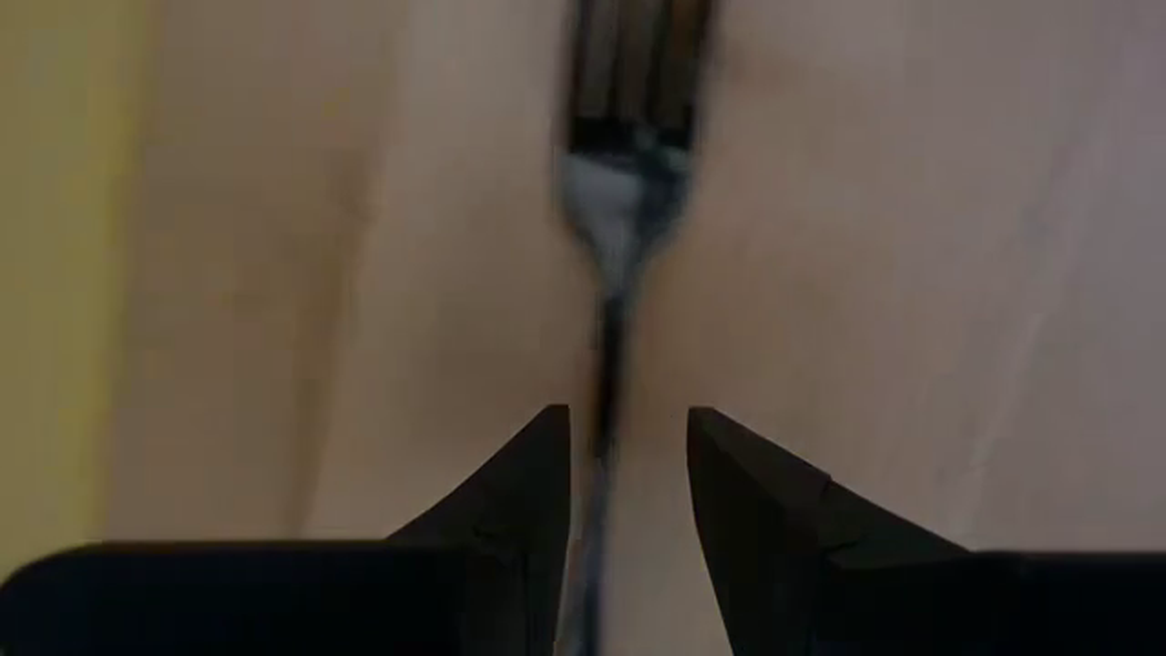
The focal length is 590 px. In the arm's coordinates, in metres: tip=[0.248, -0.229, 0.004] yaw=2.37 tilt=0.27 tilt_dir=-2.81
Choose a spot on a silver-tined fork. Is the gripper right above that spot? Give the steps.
Silver-tined fork: pixel (616, 192)
Where the gripper would land: (626, 416)
Error right in the picture: about -0.003 m
Error up in the picture: about 0.046 m
Picture right, in the arm's axes = (cos(yaw), sin(yaw)) = (cos(2.37), sin(2.37)) = (-0.717, 0.697)
Picture up, in the arm's axes = (-sin(yaw), cos(yaw)) = (-0.697, -0.717)
Move = error right * picture right + error up * picture up = -0.003 * (-0.717, 0.697) + 0.046 * (-0.697, -0.717) = (-0.030, -0.035) m
Goal = tip + move = (0.248, -0.229) + (-0.030, -0.035) = (0.218, -0.264) m
Distance to move = sqrt((-0.030)^2 + (-0.035)^2) = 0.046 m
Lined up (within 0.02 m)? 0.046 >= 0.02, so no
